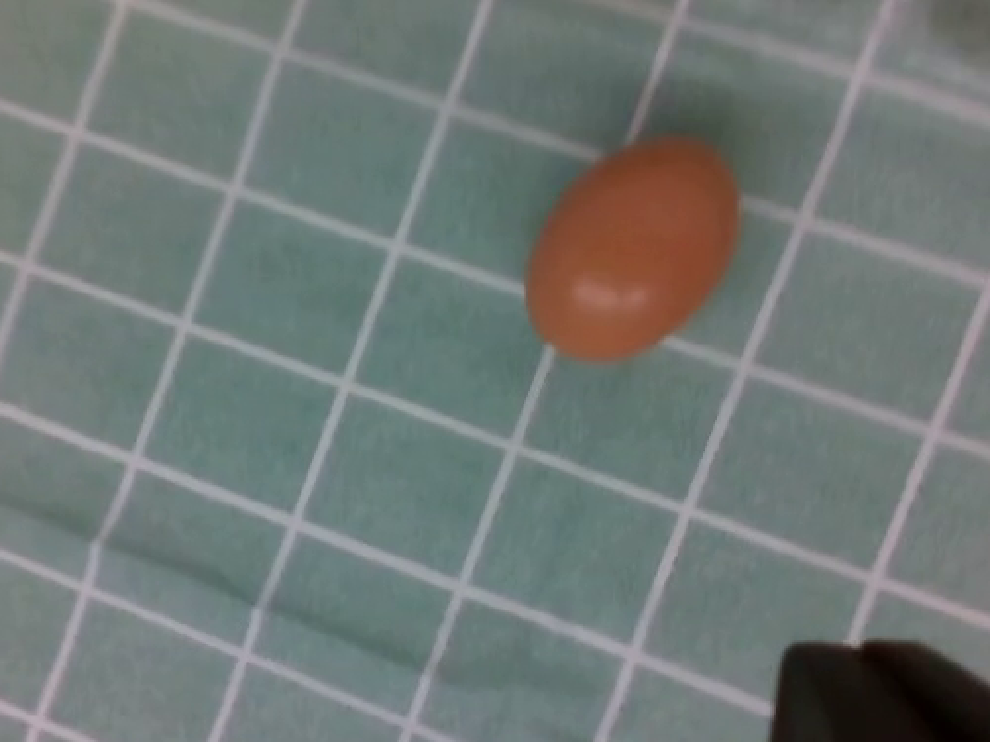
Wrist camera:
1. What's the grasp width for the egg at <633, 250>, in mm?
59 millimetres
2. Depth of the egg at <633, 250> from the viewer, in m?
0.278 metres
